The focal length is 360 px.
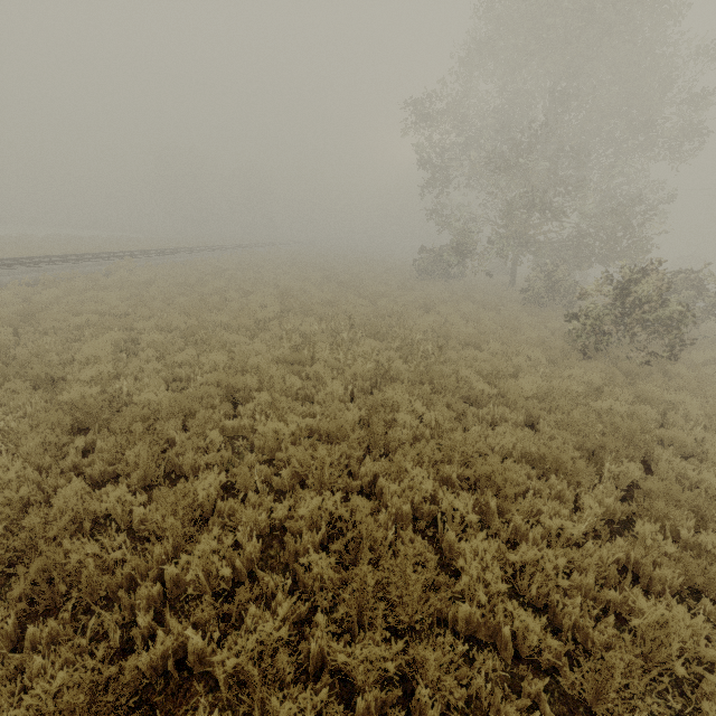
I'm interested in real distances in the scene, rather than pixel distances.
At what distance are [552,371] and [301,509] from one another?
8.50 metres

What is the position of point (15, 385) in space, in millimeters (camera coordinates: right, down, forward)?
(-6102, 488, 6371)

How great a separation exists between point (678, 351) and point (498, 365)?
6.33 meters

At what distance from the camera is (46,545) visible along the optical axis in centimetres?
381

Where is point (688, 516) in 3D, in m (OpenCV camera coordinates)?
(4.53, 2.17, 4.90)

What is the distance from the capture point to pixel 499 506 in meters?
4.89

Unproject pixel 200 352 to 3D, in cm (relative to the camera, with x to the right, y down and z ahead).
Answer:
(-400, -13, 910)

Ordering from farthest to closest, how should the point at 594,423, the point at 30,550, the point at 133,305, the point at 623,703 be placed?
the point at 133,305, the point at 594,423, the point at 30,550, the point at 623,703

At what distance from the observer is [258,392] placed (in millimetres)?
7520

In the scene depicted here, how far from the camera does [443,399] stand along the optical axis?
7.58 metres

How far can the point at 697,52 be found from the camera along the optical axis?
1761cm

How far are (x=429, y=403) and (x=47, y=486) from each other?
6229 mm

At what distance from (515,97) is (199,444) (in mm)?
25832

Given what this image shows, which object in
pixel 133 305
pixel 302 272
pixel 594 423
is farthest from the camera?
pixel 302 272

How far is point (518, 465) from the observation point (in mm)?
5586

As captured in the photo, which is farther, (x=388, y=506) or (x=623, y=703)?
(x=388, y=506)

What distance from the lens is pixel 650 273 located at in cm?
1088

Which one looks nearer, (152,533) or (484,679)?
(484,679)

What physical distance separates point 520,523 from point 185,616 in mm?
3948

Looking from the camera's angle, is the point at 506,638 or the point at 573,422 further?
the point at 573,422

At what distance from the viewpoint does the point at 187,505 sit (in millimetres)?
4160

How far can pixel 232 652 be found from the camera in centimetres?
279
